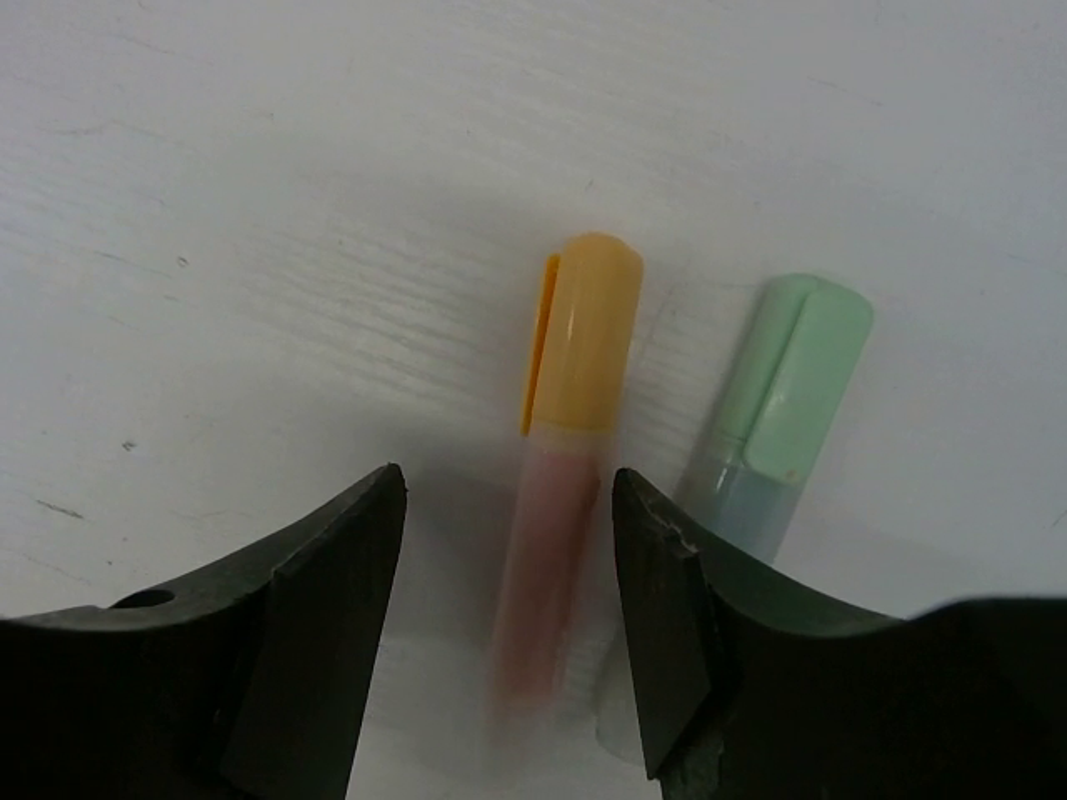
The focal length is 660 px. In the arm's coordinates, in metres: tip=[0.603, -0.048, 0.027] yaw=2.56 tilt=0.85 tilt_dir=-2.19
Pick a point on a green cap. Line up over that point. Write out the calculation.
Green cap: at (801, 377)
Spot straight below the gripper: (506, 478)
Error right in the image ≈ 0.064 m
Error up in the image ≈ 0.024 m
Image right, in the arm's axes = (cos(yaw), sin(yaw)) = (cos(2.56), sin(2.56)) = (-0.836, 0.549)
Image up, in the arm's axes = (-sin(yaw), cos(yaw)) = (-0.549, -0.836)
Move = error right × image right + error up × image up = 0.064 × (-0.836, 0.549) + 0.024 × (-0.549, -0.836) = (-0.067, 0.015) m
Target = tip + move = (0.603, -0.048) + (-0.067, 0.015) = (0.536, -0.033) m
Length of the move = √((-0.067)² + 0.015²) = 0.069 m
Lined up already (within 0.02 m)? 0.069 ≥ 0.02, so no
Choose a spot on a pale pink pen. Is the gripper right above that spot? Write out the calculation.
Pale pink pen: at (551, 565)
Spot straight below the gripper: (506, 478)
Error right in the image ≈ 0.009 m
Error up in the image ≈ -0.018 m
Image right, in the arm's axes = (cos(yaw), sin(yaw)) = (cos(2.56), sin(2.56)) = (-0.836, 0.549)
Image up, in the arm's axes = (-sin(yaw), cos(yaw)) = (-0.549, -0.836)
Move = error right × image right + error up × image up = 0.009 × (-0.836, 0.549) + (-0.018) × (-0.549, -0.836) = (0.002, 0.020) m
Target = tip + move = (0.603, -0.048) + (0.002, 0.020) = (0.605, -0.028) m
Length of the move = √(0.002² + 0.020²) = 0.02010 m
Lined up (within 0.02 m)? 0.02010 ≥ 0.02, so no
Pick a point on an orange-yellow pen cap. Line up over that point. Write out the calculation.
Orange-yellow pen cap: at (582, 340)
Spot straight below the gripper: (506, 478)
Error right in the image ≈ 0.015 m
Error up in the image ≈ 0.032 m
Image right, in the arm's axes = (cos(yaw), sin(yaw)) = (cos(2.56), sin(2.56)) = (-0.836, 0.549)
Image up, in the arm's axes = (-sin(yaw), cos(yaw)) = (-0.549, -0.836)
Move = error right × image right + error up × image up = 0.015 × (-0.836, 0.549) + 0.032 × (-0.549, -0.836) = (-0.030, -0.019) m
Target = tip + move = (0.603, -0.048) + (-0.030, -0.019) = (0.573, -0.067) m
Length of the move = √((-0.030)² + (-0.019)²) = 0.036 m
Lined up already (within 0.02 m)? 0.036 ≥ 0.02, so no
